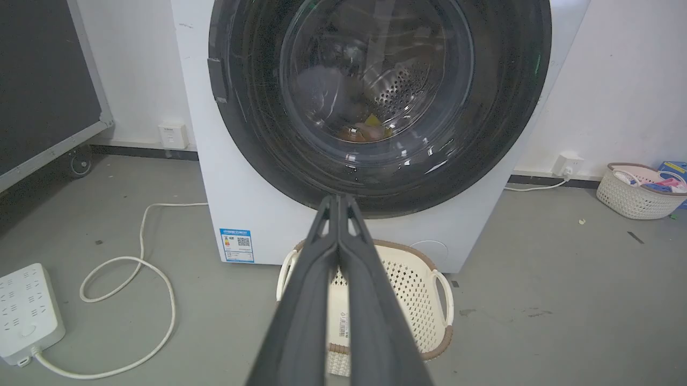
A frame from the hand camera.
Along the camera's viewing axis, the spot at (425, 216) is 57.3 centimetres out.
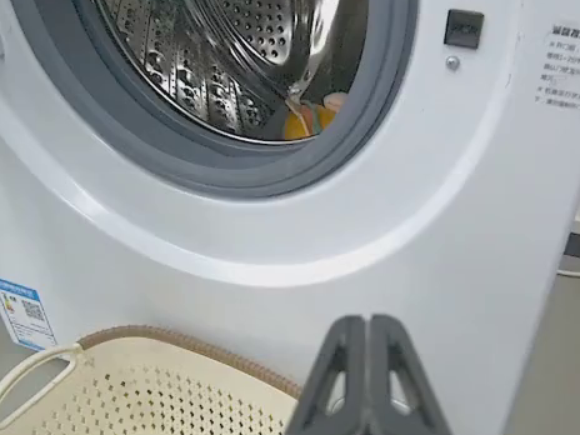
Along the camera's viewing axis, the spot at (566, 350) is 81.3 centimetres out.
